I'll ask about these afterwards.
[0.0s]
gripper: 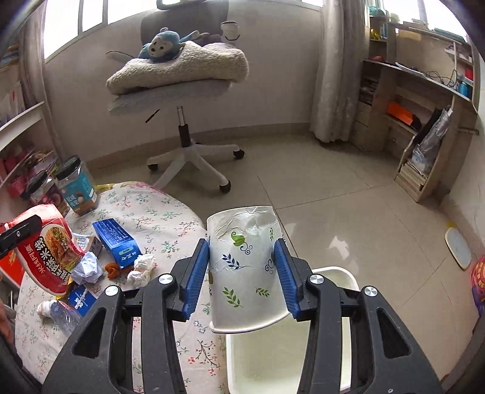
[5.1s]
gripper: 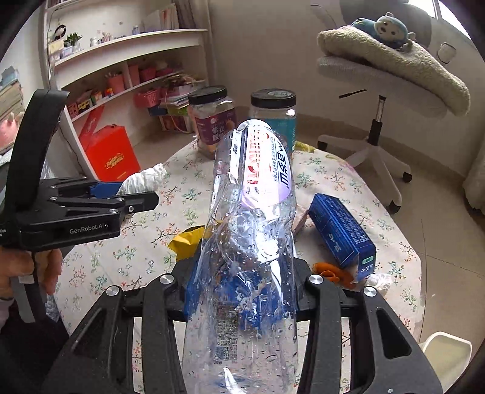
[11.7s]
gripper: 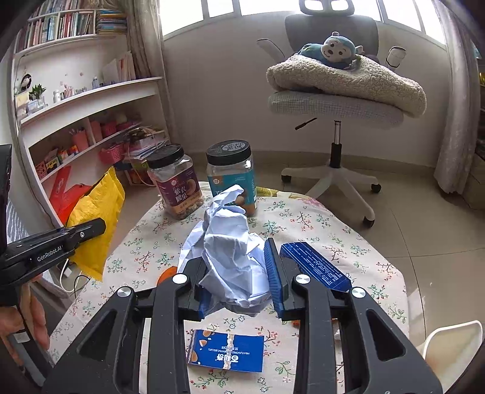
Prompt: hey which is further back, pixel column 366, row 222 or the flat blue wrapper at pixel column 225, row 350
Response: Pixel column 366, row 222.

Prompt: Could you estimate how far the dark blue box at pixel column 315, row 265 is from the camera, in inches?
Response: Roughly 9.5 inches.

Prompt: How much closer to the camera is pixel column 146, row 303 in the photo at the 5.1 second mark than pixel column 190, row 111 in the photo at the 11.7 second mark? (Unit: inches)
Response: 45.8 inches.

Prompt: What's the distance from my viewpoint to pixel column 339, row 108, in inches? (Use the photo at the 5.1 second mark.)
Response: Roughly 38.6 inches.

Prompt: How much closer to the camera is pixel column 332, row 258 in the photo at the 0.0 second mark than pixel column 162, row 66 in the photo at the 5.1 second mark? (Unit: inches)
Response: 15.4 inches.

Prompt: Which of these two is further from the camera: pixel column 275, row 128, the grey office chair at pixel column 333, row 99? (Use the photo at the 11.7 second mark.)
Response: Pixel column 275, row 128.

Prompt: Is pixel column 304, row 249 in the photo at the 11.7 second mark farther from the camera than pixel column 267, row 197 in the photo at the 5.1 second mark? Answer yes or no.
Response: Yes.

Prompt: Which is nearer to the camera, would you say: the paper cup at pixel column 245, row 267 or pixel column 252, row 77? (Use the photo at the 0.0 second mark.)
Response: The paper cup at pixel column 245, row 267.

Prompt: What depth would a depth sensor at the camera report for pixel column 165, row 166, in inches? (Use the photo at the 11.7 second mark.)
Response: Roughly 15.1 inches.

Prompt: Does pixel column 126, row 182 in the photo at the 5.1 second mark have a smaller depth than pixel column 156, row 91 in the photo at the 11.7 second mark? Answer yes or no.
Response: Yes.

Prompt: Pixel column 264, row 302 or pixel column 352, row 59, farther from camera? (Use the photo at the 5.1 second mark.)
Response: Pixel column 352, row 59.

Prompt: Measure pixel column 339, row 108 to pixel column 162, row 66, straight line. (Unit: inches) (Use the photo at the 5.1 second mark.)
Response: Roughly 48.5 inches.

